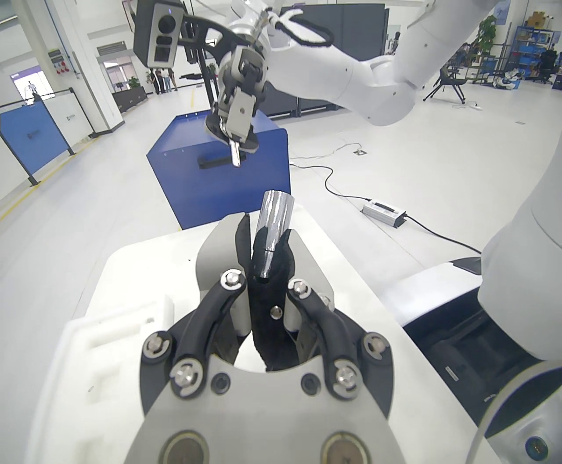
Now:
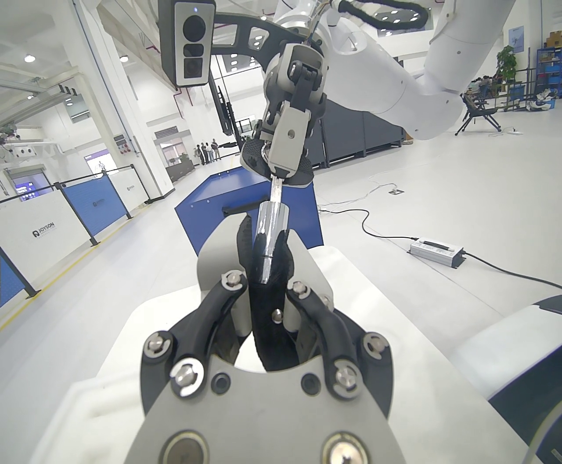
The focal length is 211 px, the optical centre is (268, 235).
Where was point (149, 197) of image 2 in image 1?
[94, 129]
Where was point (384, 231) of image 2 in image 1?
[344, 190]
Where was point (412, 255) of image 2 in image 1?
[364, 213]
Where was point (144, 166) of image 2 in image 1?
[86, 91]
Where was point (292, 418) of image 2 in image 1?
on the gripper
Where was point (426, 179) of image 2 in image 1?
[389, 142]
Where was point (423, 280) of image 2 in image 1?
[369, 236]
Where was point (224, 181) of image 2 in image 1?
[192, 125]
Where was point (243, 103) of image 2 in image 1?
hidden
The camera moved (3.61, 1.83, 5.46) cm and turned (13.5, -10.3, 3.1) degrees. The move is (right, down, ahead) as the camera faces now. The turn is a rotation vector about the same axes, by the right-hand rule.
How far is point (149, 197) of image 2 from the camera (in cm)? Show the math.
In image 1: (94, 129)
Lens distortion: too large to triangulate
Depth: about 591.6 cm
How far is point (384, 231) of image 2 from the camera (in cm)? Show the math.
In image 1: (344, 190)
Lens distortion: small
Corrected for the turn = (344, 190) rotated by (-13.5, 10.3, -3.1) degrees = (386, 234)
Disparity in y = 234 - 231 = 3 px, too small to triangulate
Depth: about 171.1 cm
